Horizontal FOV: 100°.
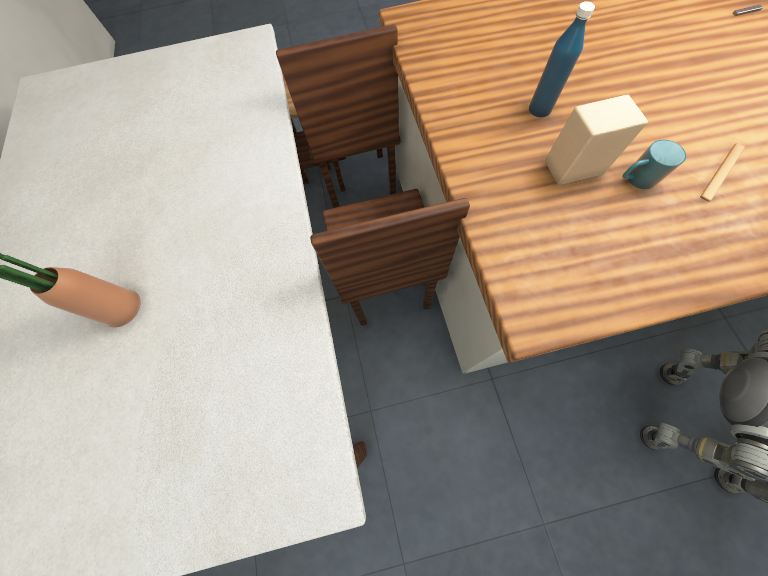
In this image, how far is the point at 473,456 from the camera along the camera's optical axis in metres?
1.43

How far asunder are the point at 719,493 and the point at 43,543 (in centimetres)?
228.7

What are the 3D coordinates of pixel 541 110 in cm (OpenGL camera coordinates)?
(44.5, 50.2, -90.6)

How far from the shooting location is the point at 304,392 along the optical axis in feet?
2.79

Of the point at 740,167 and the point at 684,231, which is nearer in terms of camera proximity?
the point at 684,231

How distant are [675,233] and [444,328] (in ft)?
3.30

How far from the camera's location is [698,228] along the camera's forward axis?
30.74 inches

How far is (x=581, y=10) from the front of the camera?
0.70 metres

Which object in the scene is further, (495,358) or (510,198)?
(495,358)

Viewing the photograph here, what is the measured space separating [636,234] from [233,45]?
5.438ft

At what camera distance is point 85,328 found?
0.95 meters

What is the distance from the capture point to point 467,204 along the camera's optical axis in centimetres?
78.2

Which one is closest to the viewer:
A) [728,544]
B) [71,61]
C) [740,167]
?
[740,167]

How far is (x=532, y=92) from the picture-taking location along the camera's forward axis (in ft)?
3.17

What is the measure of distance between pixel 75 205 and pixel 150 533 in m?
1.07

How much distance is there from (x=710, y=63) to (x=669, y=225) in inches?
24.61

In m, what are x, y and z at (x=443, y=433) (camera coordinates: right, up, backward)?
(0.272, -0.666, -1.467)

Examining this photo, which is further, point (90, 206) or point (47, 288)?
point (90, 206)

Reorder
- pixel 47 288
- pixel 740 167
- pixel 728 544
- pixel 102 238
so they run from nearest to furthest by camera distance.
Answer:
pixel 47 288 < pixel 740 167 < pixel 102 238 < pixel 728 544

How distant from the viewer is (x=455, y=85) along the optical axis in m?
0.99

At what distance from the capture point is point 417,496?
1385mm

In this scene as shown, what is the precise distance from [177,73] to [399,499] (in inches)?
79.62

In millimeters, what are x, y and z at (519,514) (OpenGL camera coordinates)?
(568, -949, -1343)
